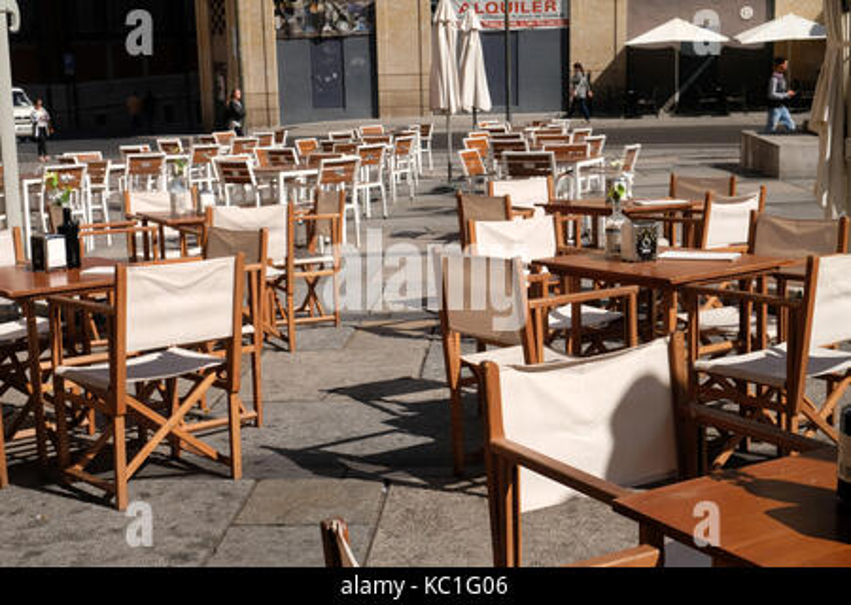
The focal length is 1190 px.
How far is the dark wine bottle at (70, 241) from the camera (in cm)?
615.8
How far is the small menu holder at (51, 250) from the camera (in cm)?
605.9
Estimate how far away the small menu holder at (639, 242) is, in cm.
599.2
